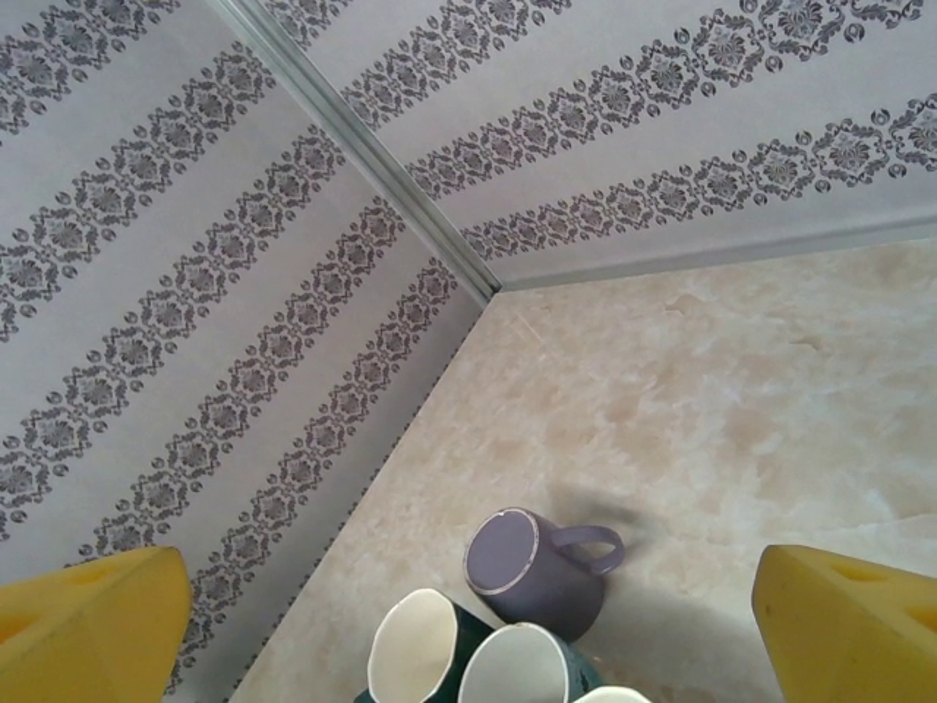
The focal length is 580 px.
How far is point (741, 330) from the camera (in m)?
0.55
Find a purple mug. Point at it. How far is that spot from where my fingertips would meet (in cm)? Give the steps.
Where the fingertips would meet: pixel (472, 575), depth: about 9.3 cm
Purple mug: pixel (529, 567), depth: about 41.9 cm
Forward = object depth - fingertip depth = 41.9 - 9.3 = 32.6 cm
Right of the fingertips: about 4.3 cm
Down from the fingertips: about 11.8 cm
Total distance = sqrt(forward^2 + right^2 + down^2) = sqrt(32.6^2 + 4.3^2 + 11.8^2) = 34.9 cm
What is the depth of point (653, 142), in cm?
61.0
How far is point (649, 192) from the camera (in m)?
0.67
